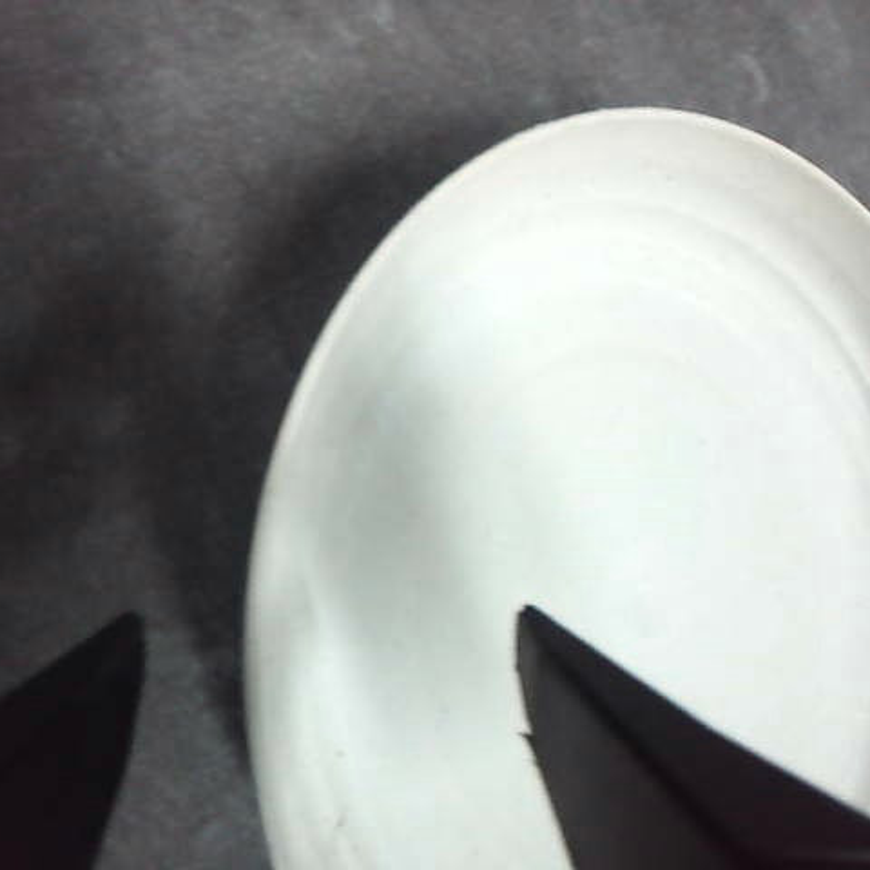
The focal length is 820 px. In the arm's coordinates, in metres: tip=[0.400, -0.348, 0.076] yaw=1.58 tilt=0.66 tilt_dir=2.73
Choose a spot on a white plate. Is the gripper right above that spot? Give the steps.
White plate: at (599, 394)
Going straight down, the gripper lands at: (292, 634)
Error right in the picture ≈ 0.079 m
Error up in the picture ≈ 0.055 m
Picture right, in the arm's axes = (cos(yaw), sin(yaw)) = (cos(1.58), sin(1.58)) = (-0.009, 1.000)
Picture up, in the arm's axes = (-sin(yaw), cos(yaw)) = (-1.000, -0.009)
Move = error right * picture right + error up * picture up = 0.079 * (-0.009, 1.000) + 0.055 * (-1.000, -0.009) = (-0.056, 0.079) m
Goal = tip + move = (0.400, -0.348) + (-0.056, 0.079) = (0.344, -0.269) m
Length of the move = sqrt((-0.056)^2 + 0.079^2) = 0.097 m
Lined up (within 0.02 m)? 0.097 >= 0.02, so no
